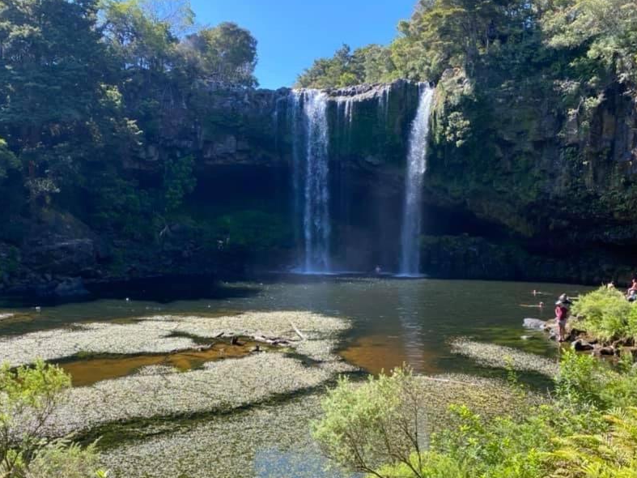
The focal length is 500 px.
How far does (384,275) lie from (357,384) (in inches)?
1320

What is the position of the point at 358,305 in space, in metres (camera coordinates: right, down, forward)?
(2.25, 3.77, 28.86)

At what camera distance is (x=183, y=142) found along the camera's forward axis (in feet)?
167

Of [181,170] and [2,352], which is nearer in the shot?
[2,352]

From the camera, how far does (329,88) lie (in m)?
51.3

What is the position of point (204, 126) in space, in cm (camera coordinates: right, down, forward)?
(-1150, -1127, 5067)

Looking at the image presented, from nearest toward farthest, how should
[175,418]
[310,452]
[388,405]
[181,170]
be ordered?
[388,405] < [310,452] < [175,418] < [181,170]

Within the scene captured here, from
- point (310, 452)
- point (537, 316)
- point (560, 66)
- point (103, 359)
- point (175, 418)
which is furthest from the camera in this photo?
point (560, 66)

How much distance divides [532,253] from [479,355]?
3212cm

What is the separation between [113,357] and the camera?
17070 mm

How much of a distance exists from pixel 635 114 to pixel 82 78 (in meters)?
43.8

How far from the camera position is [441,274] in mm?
46099

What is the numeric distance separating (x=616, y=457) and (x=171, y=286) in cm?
3681

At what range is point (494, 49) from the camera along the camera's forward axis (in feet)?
140

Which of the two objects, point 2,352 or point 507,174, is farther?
point 507,174

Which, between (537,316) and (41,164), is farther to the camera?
(41,164)

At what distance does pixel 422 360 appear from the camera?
658 inches

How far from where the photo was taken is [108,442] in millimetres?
10228

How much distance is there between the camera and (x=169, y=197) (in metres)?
49.2

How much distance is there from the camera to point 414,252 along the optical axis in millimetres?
49144

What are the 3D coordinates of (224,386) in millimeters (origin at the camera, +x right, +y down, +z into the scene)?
(-2619, 4114, 13954)

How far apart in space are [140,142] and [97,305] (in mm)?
21947

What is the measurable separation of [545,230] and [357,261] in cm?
1831
